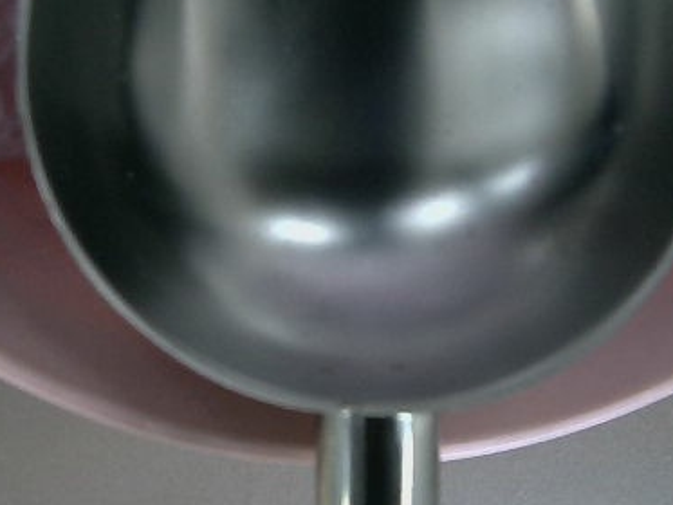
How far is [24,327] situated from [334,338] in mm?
48

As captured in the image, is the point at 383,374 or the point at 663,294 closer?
the point at 383,374

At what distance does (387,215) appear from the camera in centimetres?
12.2

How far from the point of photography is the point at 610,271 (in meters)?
0.116

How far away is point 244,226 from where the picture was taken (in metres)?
0.120

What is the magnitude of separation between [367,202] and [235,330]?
27 millimetres

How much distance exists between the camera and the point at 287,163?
0.400 ft

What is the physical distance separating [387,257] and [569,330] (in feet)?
0.088

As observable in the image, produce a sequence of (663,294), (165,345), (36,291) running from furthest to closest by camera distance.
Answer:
(663,294) → (36,291) → (165,345)

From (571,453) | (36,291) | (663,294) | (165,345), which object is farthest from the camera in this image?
(571,453)

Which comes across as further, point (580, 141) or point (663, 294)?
point (663, 294)

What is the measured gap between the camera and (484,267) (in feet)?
0.391

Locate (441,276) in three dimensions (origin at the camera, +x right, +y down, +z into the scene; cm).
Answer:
(1.5, 0.3, 11.9)

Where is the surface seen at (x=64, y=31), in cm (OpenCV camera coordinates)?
(-3.8, -3.1, 11.4)

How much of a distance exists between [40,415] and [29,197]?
0.348 ft

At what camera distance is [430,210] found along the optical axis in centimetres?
12.2

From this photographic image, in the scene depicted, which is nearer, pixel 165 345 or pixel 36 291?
pixel 165 345

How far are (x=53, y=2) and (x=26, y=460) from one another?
16.0 centimetres

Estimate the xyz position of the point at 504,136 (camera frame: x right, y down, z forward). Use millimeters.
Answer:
(24, -17, 122)

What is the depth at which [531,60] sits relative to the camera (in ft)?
0.401

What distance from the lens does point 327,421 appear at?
0.377 ft

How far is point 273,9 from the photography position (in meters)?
0.122
